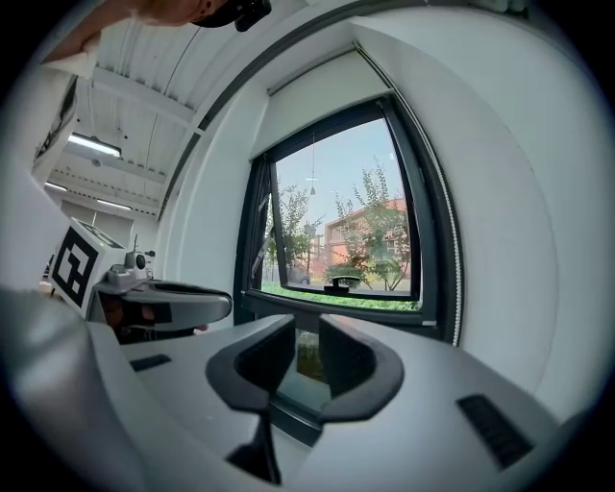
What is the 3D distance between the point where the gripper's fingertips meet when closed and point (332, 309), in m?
0.31

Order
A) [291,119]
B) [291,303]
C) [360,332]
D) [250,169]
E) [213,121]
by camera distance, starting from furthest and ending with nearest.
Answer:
[213,121]
[250,169]
[291,119]
[291,303]
[360,332]

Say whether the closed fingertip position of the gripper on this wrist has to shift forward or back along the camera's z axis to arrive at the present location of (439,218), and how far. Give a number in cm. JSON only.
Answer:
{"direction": "forward", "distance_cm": 14.7}

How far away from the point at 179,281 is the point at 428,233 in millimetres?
760

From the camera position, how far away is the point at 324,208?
25.72 inches

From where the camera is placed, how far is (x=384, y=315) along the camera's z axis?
0.30 metres

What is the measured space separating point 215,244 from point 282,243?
346mm

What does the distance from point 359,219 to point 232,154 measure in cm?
68.2

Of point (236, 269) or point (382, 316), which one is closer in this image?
point (382, 316)

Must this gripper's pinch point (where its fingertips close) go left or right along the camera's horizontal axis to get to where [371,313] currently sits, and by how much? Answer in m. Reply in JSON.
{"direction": "right", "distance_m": 0.164}

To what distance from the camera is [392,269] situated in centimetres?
50.1

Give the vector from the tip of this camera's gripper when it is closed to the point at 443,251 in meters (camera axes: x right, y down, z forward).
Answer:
(0.297, -0.034, 0.138)

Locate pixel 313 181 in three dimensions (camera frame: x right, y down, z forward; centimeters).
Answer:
(2.9, -30.0, 67.8)

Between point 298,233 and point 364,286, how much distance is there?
40.5 cm

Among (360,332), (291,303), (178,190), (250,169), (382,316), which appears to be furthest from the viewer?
(178,190)

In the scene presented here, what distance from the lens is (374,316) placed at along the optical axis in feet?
1.03

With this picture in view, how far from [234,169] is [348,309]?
2.493 ft

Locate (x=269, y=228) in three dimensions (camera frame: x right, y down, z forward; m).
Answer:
(-0.210, -0.079, 0.782)

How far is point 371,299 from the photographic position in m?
0.54

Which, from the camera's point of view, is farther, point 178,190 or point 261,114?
point 178,190

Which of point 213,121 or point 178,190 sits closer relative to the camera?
point 213,121

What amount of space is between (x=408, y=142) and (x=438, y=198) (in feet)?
0.70

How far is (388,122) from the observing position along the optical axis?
37.6 centimetres

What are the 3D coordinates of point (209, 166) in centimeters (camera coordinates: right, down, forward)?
(-42.2, -32.8, 51.7)

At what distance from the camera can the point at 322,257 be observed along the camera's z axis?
667 millimetres

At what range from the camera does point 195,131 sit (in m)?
1.19

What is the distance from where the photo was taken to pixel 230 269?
0.59 meters
